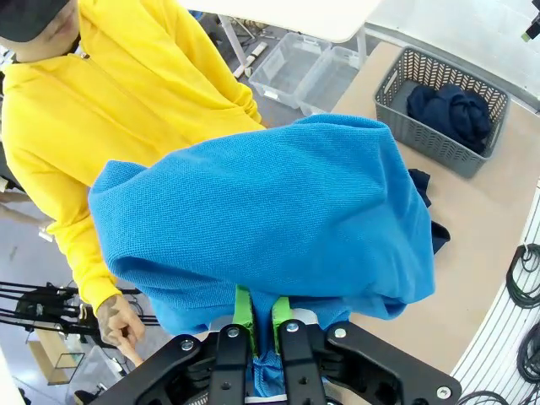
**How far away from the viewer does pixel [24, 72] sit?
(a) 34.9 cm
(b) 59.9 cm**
(a)

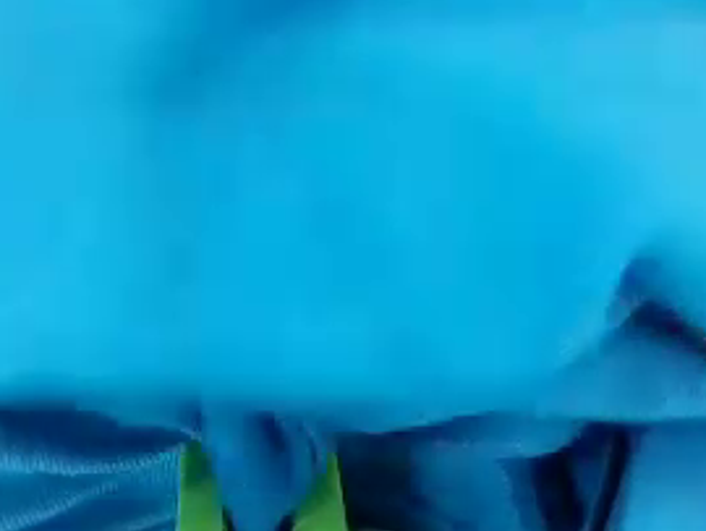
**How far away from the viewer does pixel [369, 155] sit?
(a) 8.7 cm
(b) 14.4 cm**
(a)

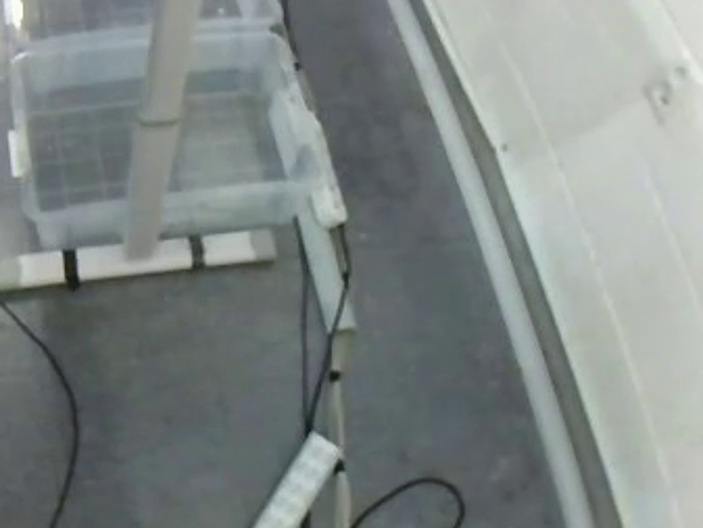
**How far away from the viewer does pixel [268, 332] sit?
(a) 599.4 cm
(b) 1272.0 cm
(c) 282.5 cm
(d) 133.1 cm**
(d)

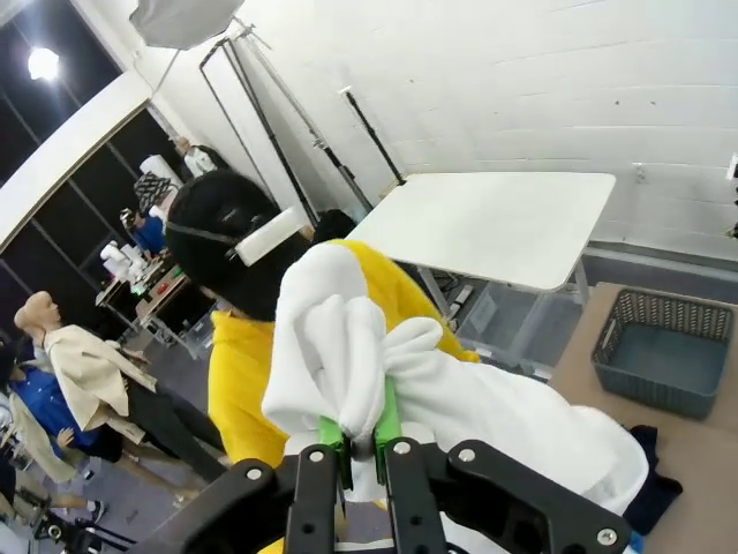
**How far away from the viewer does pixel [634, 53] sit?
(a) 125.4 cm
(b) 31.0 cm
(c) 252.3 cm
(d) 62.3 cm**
(a)

